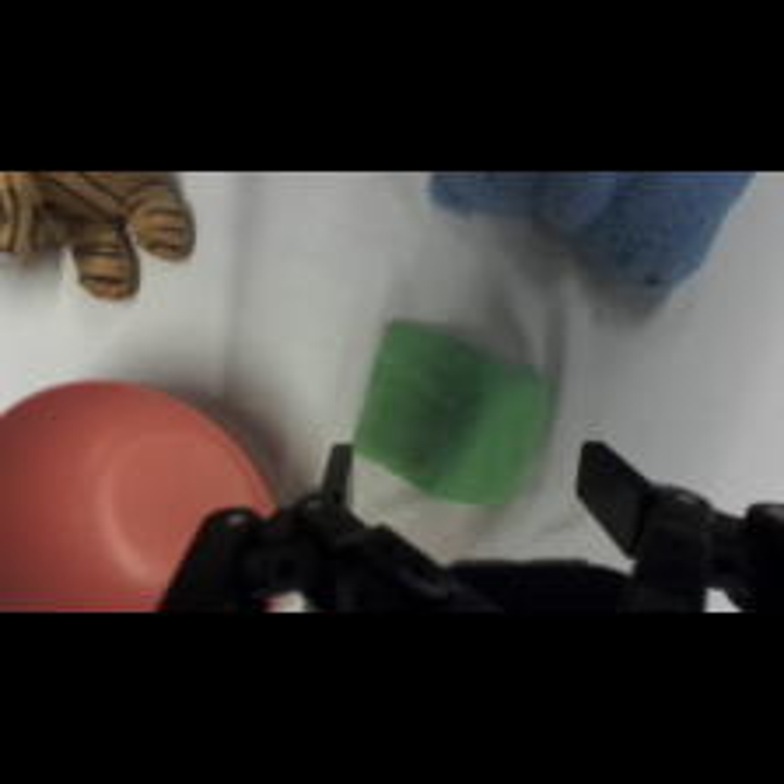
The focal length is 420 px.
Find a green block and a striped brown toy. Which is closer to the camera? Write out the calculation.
Green block: pixel (446, 418), depth ≈ 20.4 cm
Striped brown toy: pixel (92, 215), depth ≈ 23.3 cm
Compare the depths: 20.4 < 23.3
Closer to the camera: green block
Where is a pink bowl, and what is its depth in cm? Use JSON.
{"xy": [103, 488], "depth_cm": 26.8}
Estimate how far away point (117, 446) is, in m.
0.261
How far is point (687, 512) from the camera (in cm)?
10.3
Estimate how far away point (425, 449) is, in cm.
20.9
